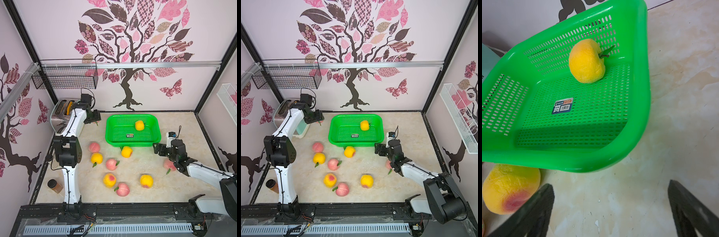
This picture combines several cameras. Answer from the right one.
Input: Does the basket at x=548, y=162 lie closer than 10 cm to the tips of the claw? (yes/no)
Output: Yes.
